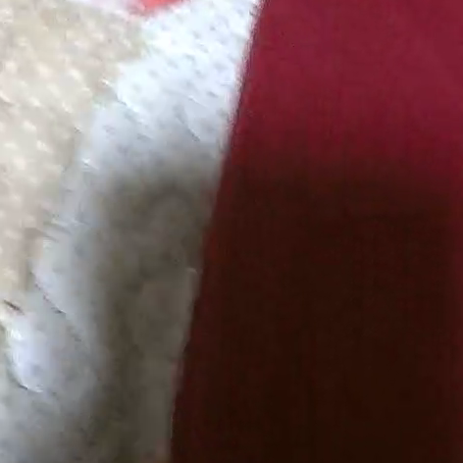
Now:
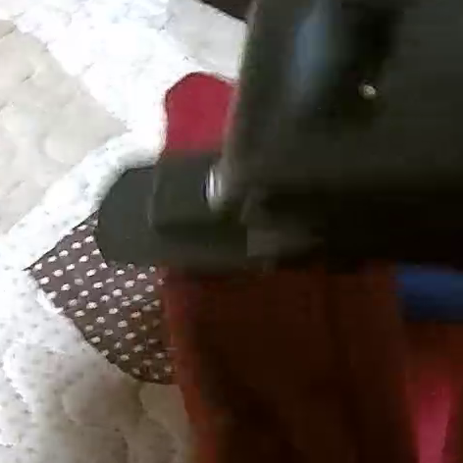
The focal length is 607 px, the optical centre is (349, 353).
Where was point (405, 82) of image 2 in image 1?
moved
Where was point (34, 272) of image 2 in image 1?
out of view
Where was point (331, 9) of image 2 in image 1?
moved
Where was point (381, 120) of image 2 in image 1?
moved
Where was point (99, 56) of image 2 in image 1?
out of view
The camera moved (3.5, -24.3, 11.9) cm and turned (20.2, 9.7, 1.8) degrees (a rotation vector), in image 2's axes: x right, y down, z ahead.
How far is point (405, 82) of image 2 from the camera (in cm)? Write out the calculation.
Match in image 1: it moved, so can't triangulate
Estimated depth ~ 4.3 cm
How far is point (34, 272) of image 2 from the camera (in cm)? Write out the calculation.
Match in image 1: out of view, so can't triangulate
Estimated depth ~ 17.4 cm
